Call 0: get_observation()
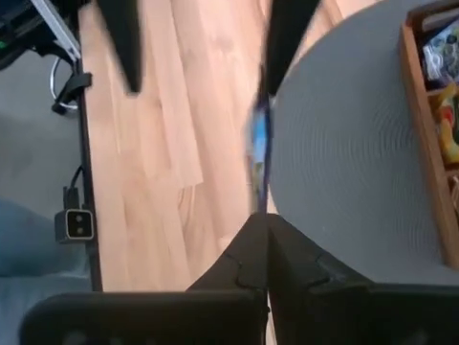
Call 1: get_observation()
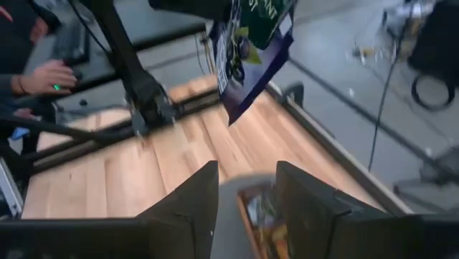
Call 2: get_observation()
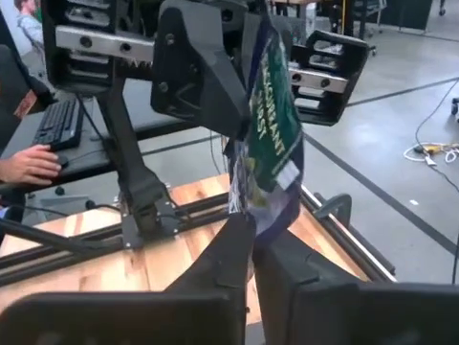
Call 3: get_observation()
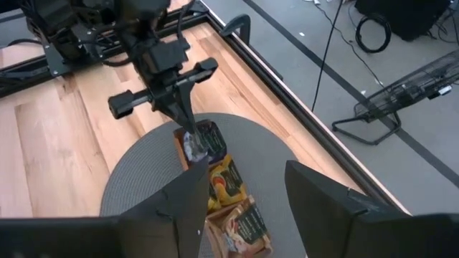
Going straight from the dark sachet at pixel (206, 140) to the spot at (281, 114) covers 20.6 centimeters.
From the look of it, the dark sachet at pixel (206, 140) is 38.6 centimeters from the camera.
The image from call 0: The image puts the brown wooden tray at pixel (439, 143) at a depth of 27.8 centimeters.
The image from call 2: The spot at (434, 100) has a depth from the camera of 323.3 centimeters.
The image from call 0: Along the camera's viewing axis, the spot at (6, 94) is 209.1 centimeters out.
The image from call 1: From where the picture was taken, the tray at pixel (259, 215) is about 43.1 centimeters away.
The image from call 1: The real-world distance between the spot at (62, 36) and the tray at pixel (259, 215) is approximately 120.9 centimeters.
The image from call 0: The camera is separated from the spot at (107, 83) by 53.1 centimeters.
